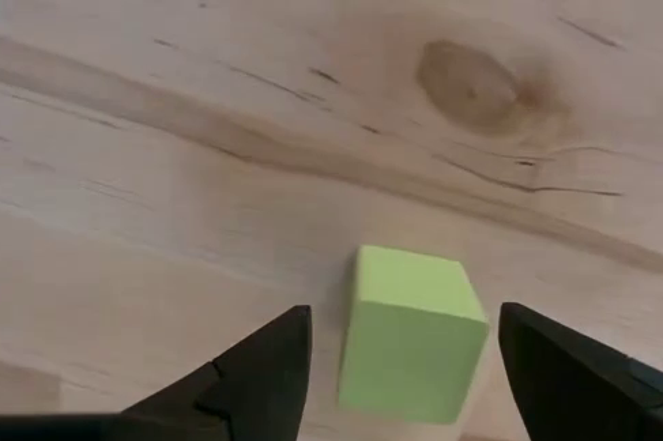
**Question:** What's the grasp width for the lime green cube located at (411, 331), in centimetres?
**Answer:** Close to 2.9 centimetres.

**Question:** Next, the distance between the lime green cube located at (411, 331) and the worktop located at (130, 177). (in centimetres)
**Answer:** 8.4 centimetres

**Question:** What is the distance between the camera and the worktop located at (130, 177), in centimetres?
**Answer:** 11.5 centimetres or so.

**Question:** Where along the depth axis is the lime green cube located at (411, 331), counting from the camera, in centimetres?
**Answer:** Looks like 9.3 centimetres.

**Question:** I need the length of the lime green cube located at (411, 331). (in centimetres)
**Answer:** 4.2 centimetres or so.

